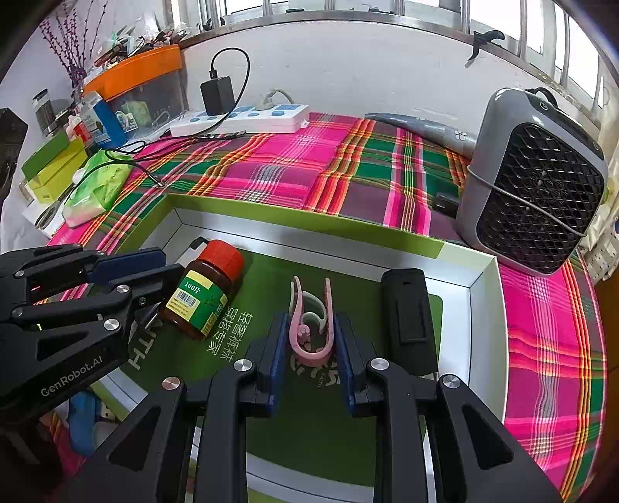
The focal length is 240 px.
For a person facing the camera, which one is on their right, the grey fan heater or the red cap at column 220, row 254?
the red cap
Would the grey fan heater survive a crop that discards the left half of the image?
yes
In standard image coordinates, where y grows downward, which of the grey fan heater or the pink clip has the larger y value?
the pink clip
